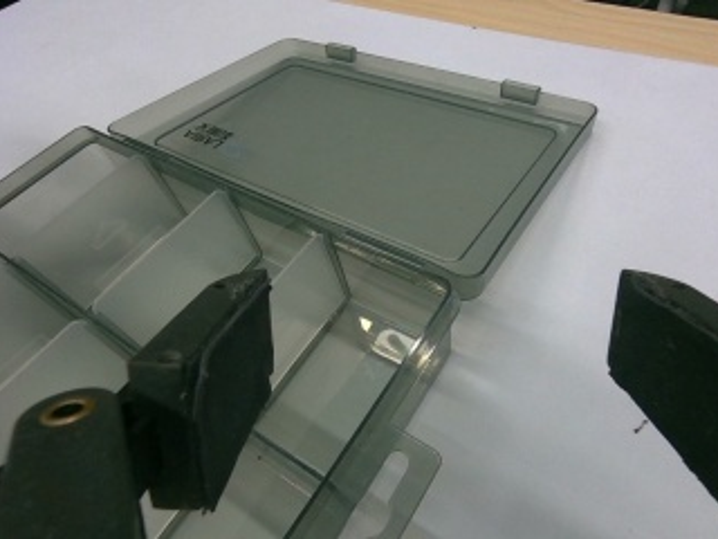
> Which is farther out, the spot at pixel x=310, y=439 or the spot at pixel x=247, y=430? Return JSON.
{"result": "spot at pixel x=310, y=439"}
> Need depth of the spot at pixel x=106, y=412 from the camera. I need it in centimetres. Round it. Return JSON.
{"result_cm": 6}
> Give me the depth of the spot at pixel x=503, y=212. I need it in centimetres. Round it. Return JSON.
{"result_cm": 21}
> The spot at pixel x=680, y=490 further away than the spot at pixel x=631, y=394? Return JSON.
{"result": true}
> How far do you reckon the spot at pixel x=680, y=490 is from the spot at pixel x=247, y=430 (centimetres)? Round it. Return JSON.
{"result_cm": 13}
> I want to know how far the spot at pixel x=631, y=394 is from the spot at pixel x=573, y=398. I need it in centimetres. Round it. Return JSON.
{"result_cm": 8}
